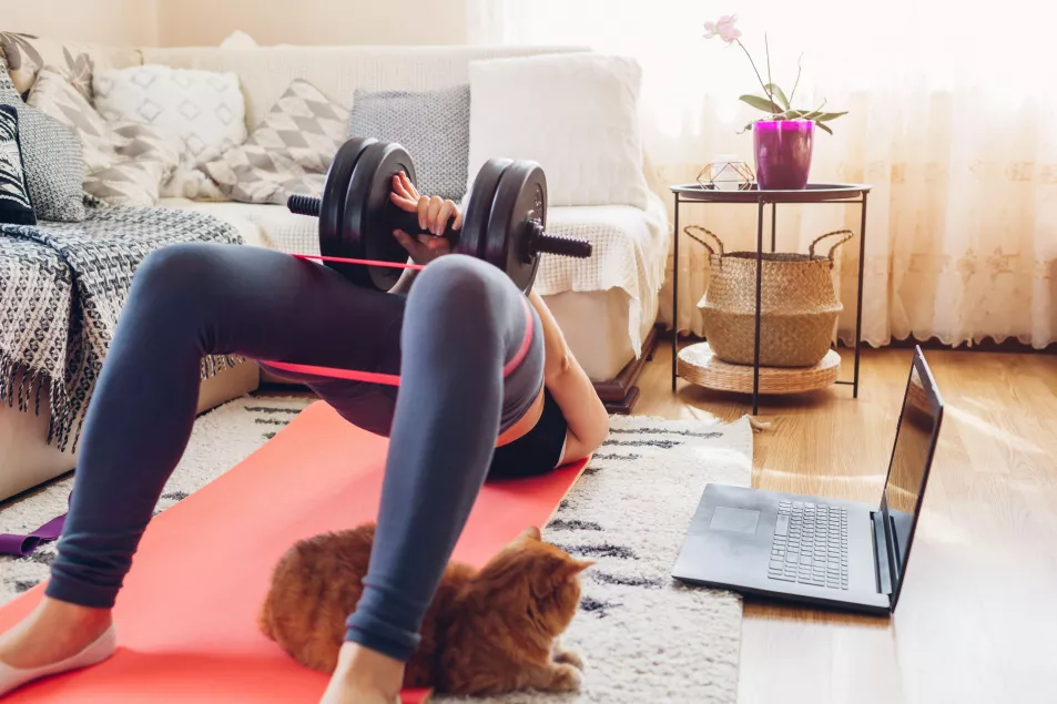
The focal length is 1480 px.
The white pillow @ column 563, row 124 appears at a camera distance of 3485 mm.
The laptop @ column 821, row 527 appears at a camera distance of 2433 mm.
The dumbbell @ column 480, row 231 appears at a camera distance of 2078 mm.
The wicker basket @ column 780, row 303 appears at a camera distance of 3274 mm.
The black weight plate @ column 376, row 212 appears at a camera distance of 2127 mm.
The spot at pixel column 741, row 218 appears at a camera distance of 3895 mm.
